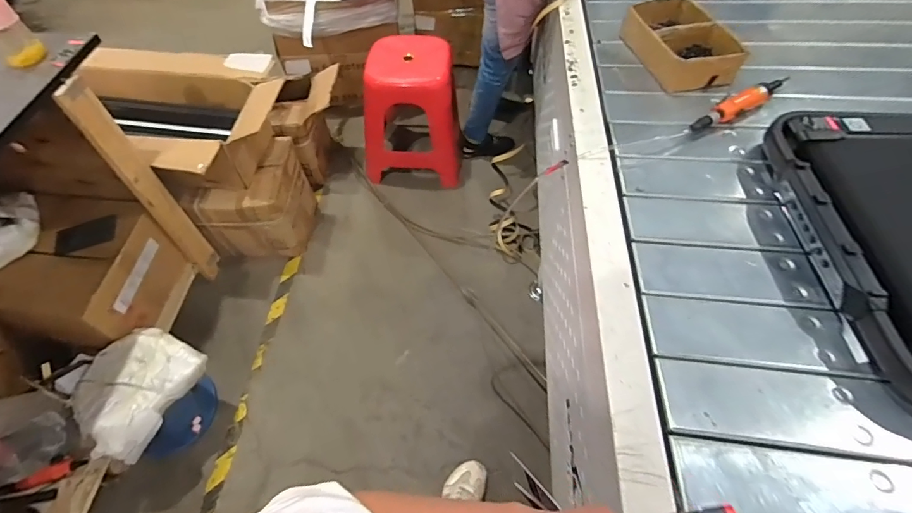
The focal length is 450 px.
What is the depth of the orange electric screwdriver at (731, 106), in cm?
92.6
